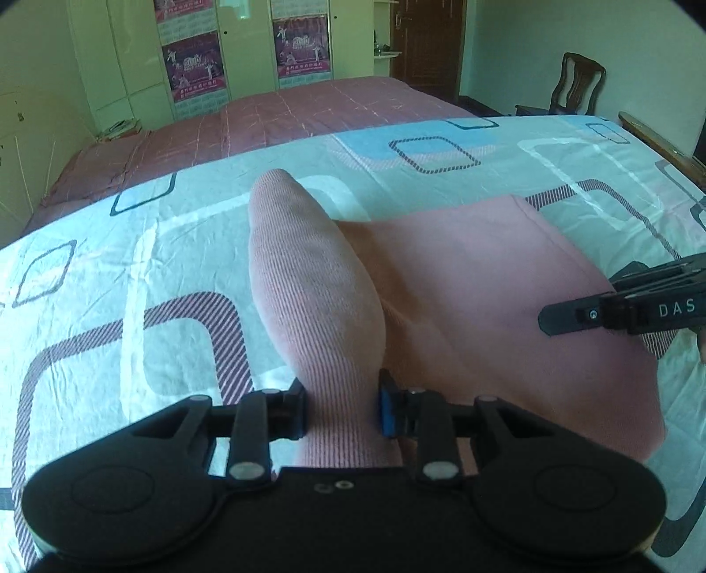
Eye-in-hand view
(1) How far does the camera sit from the spot at pixel <367, 63> (cm)? Answer in a sentence.
Solution: Its depth is about 197.9 centimeters.
(2) How far does the camera sit from the spot at pixel <133, 149> (cm)? Answer in a sentence.
Solution: Its depth is about 125.8 centimeters.
(3) How far does the camera sit from the spot at pixel <465, 179> (cm)? Answer in a sentence.
Solution: Its depth is about 37.7 centimeters.
(4) How far does the camera sit from the spot at pixel <199, 213> (cm)? Answer in a sentence.
Solution: Its depth is about 34.7 centimeters.
(5) How far does the camera sit from the spot at pixel <491, 148> (cm)? Answer in a sentence.
Solution: Its depth is about 44.0 centimeters.
(6) How far does the camera sit from the spot at pixel <164, 295> (cm)? Answer in a sentence.
Solution: Its depth is about 26.9 centimeters.
